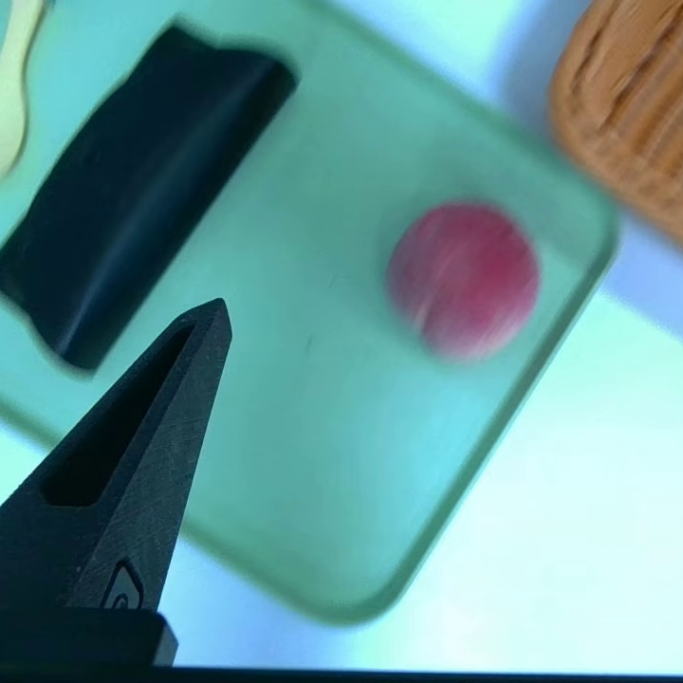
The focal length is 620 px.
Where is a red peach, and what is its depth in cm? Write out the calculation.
Position in the image: (465, 267)
Edge pixels: (417, 221), (515, 335)
Size in pixels = √((515 − 417)² + (335 − 221)²) = 150 px
Physical size ≈ 6.6 cm
Depth = focal length × physical size ÷ size in pixels = 620 × 6.6 ÷ 150 = 27.3 cm
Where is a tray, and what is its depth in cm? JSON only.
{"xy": [359, 425], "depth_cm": 31.6}
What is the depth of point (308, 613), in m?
0.309
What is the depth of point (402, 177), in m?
0.324
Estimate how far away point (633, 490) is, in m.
0.330
